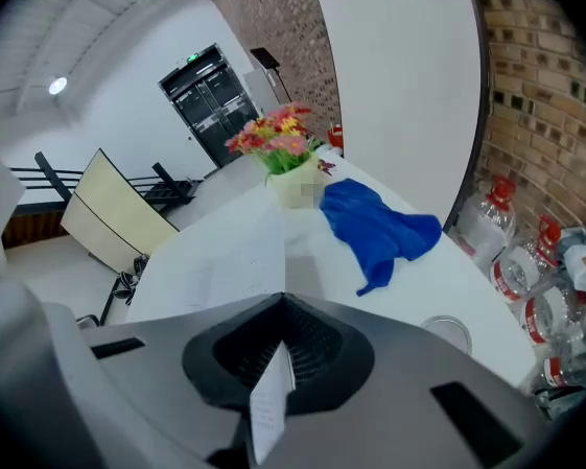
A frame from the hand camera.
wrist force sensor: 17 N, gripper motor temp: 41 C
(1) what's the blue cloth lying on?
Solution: The blue cloth is lying on the white table.
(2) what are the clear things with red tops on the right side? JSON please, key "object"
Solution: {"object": "plastic bottles"}
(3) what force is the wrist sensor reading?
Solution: The wrist force sensor is reading 17 N.
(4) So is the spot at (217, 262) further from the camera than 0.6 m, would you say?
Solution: Nope
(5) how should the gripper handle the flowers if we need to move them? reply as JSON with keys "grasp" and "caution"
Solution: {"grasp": "hold the pot they stand in, not the blooms", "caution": "keep it upright and move slowly so the petals don't get crushed"}
